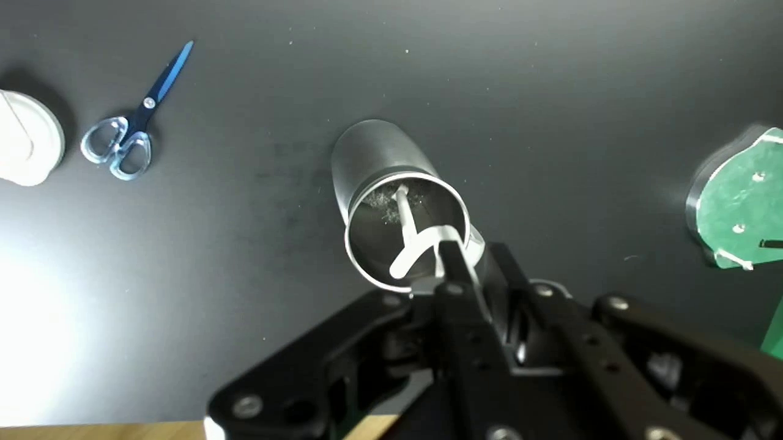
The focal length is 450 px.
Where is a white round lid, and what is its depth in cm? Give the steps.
Position in the image: (31, 130)
Opposite edges: (32, 98), (32, 185)
Apparent size = 185 − 98 = 87 px
Real size ≈ 8.9 cm
Depth = focal length × real size / apparent size = 450 × 8.9 / 87 = 46.0 cm
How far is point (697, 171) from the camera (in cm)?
58.0
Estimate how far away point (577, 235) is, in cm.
58.9
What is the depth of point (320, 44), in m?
0.468
